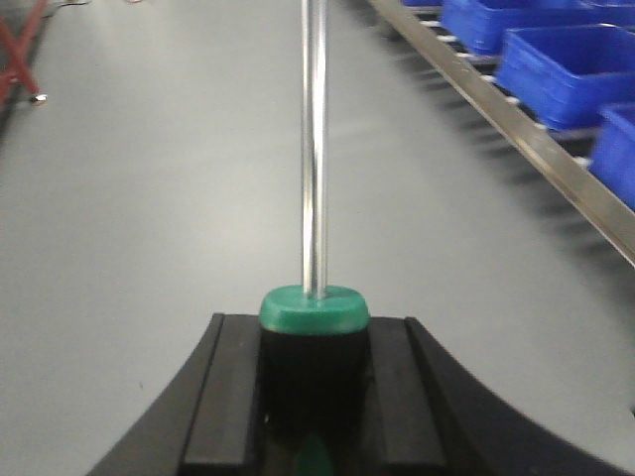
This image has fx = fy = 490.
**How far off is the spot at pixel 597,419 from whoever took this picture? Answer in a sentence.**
The spot at pixel 597,419 appears at a camera distance of 1.17 meters.

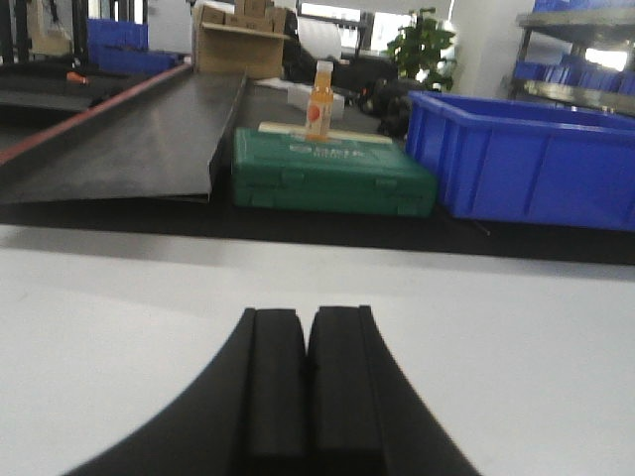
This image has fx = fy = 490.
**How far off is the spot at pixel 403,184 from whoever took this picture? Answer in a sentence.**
The spot at pixel 403,184 appears at a camera distance of 0.81 meters.

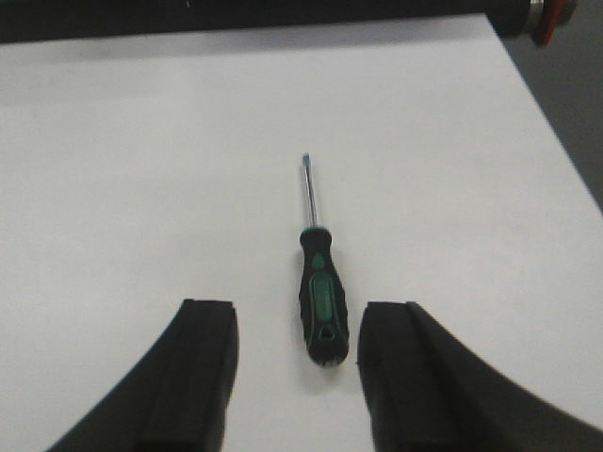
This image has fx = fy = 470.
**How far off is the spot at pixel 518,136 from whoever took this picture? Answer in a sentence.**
The spot at pixel 518,136 appears at a camera distance of 0.44 meters.

